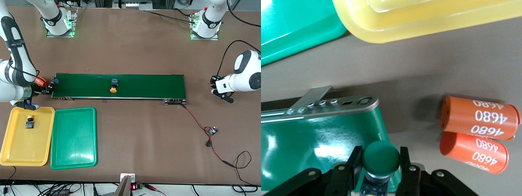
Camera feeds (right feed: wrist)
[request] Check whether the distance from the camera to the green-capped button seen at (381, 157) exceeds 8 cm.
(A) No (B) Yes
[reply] B
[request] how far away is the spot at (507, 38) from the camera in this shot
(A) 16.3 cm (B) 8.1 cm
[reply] A
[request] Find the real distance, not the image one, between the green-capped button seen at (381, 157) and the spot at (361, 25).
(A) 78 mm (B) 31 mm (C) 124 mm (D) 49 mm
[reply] C
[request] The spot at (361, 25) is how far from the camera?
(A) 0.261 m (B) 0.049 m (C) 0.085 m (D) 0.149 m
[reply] D
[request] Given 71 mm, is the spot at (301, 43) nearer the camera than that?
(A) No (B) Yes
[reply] A
